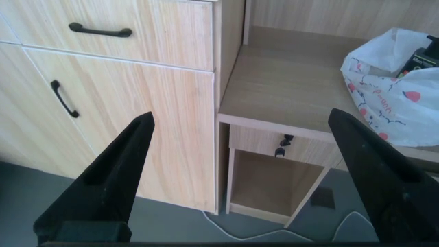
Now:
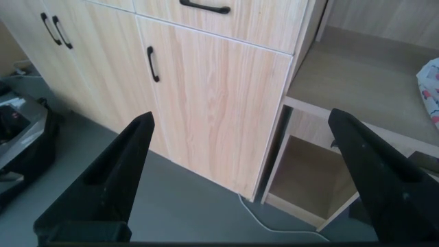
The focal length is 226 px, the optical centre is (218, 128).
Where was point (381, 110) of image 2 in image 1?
[314, 111]
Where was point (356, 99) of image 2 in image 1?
[289, 102]
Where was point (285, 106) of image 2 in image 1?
[221, 123]
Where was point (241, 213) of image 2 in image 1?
[207, 230]
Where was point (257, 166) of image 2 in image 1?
[211, 183]
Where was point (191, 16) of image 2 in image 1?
[90, 43]
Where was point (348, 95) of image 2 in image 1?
[282, 99]
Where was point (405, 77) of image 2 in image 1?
[331, 70]
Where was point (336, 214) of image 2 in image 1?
[297, 210]
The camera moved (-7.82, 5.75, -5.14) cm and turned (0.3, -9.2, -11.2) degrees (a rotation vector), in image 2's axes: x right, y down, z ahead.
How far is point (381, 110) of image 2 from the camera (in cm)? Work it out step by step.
In image 1: (314, 111)
Lens distortion: small
Corrected for the turn = (314, 111) rotated by (-0.3, 9.2, 11.2) degrees = (362, 135)
Parallax in y = 135 - 110 = 25 px
Pixels from centre = 135 - 128 = 7 px
Depth = (focal length * move down - pixels from centre * move ahead) / parallax = (226 * 5.75 - 7 * (-5.14)) / 25 = (1299.5 - (-35.98)) / 25 = 1335.48 / 25 = 53.4 cm
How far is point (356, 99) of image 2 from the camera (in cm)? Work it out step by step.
In image 1: (289, 102)
Lens distortion: small
Corrected for the turn = (289, 102) rotated by (-0.3, 9.2, 11.2) degrees = (335, 120)
Parallax in x = 335 - 356 = -21 px
Pixels from centre = 335 - 218 = 117 px
Depth = (focal length * move right - pixels from centre * move ahead) / parallax = (226 * (-7.82) - 117 * (-5.14)) / (-21) = (-1767.32 - (-601.38)) / (-21) = -1165.94 / (-21) = 55.5 cm
